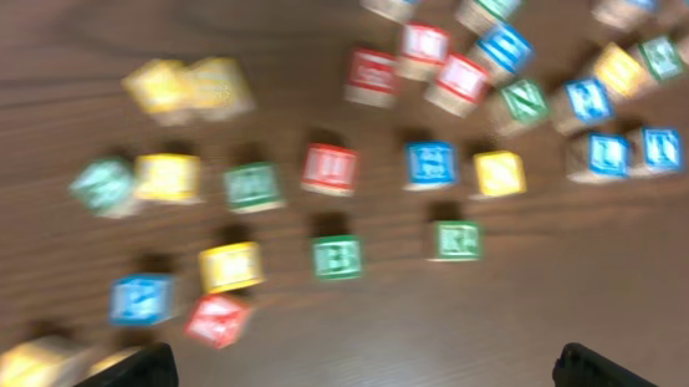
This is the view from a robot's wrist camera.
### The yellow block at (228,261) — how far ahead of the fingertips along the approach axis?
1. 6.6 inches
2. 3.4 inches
1

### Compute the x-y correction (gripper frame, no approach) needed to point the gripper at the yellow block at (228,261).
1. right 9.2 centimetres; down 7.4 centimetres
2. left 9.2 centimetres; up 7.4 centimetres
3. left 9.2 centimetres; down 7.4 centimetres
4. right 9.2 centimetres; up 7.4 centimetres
3

